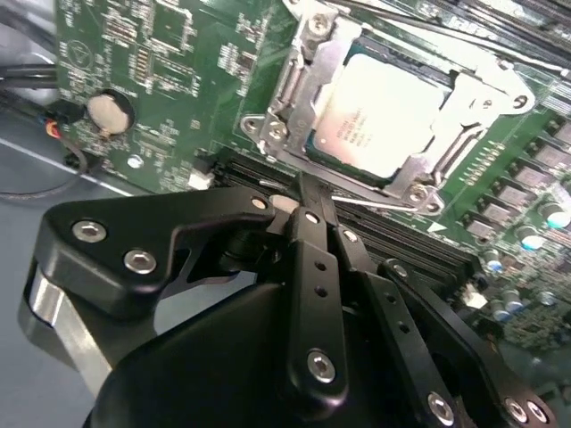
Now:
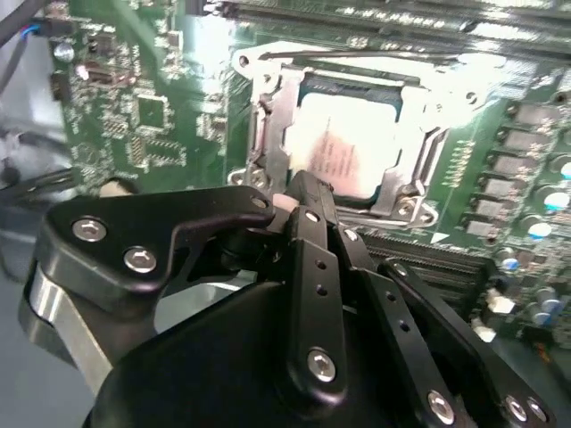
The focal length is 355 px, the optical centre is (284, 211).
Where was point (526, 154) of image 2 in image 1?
[548, 170]
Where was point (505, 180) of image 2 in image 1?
[520, 190]
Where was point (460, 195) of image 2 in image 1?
[472, 193]
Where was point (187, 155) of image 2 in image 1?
[201, 86]
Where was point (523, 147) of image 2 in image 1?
[550, 163]
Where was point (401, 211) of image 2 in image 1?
[412, 197]
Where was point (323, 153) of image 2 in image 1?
[354, 122]
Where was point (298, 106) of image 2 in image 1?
[343, 65]
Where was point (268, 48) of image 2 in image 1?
out of view
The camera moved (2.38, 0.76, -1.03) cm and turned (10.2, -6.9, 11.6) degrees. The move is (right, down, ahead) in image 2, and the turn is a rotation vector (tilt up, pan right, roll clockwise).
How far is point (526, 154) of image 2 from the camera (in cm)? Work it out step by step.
In image 1: (548, 170)
Lens distortion: small
Without the rotation = (548, 170) rotated by (-10.2, 6.9, -11.6) degrees = (606, 171)
Disparity in x = 606 − 526 = 80 px
Pixels from centre = 606 − 284 = 322 px
Depth = (focal length × move right − pixels from centre × move ahead) / disparity = (355 × 2.38 − 322 × (-1.03)) / 80 = (844.9 − (-331.66)) / 80 = 1176.56 / 80 = 14.7 cm
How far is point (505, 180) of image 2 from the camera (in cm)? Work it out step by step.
In image 1: (520, 190)
Lens distortion: small
Without the rotation = (520, 190) rotated by (-10.2, 6.9, -11.6) degrees = (581, 198)
Disparity in x = 581 − 505 = 76 px
Pixels from centre = 581 − 284 = 297 px
Depth = (focal length × move right − pixels from centre × move ahead) / disparity = (355 × 2.38 − 297 × (-1.03)) / 76 = (844.9 − (-305.91)) / 76 = 1150.81 / 76 = 15.1 cm
